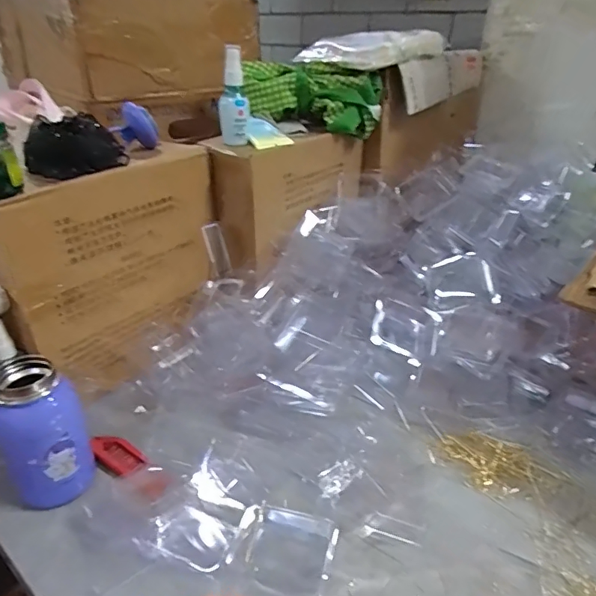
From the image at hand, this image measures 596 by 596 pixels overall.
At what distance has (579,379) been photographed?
62.6 centimetres

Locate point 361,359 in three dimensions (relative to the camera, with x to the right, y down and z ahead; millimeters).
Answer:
(79, 77, 601)

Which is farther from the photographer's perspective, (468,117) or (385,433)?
(468,117)

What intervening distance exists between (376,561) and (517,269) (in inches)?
19.62

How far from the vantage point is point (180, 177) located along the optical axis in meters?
0.621

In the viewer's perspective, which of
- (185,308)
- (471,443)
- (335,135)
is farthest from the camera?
(335,135)

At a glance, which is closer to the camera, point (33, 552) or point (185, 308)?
point (33, 552)

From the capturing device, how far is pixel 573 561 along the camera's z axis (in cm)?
43.3

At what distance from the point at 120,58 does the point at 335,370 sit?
1.903 feet

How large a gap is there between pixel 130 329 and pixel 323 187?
36.5 cm

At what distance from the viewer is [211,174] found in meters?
0.662

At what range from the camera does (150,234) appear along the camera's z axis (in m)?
0.617

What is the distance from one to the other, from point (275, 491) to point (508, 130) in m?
0.914

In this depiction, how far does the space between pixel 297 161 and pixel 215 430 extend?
1.278ft

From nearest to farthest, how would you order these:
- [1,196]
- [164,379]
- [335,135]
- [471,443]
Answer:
[1,196], [471,443], [164,379], [335,135]

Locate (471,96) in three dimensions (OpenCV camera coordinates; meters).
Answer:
(0.344, -0.400, 0.961)

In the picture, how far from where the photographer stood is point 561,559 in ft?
1.424

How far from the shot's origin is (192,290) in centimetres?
69.1

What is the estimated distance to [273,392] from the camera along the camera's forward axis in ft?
1.917

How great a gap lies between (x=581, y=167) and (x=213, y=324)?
67.8cm

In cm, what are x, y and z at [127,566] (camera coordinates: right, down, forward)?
(-14.5, 22.8, 41.0)

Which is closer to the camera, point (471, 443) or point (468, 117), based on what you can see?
point (471, 443)

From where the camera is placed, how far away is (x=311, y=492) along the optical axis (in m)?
0.489
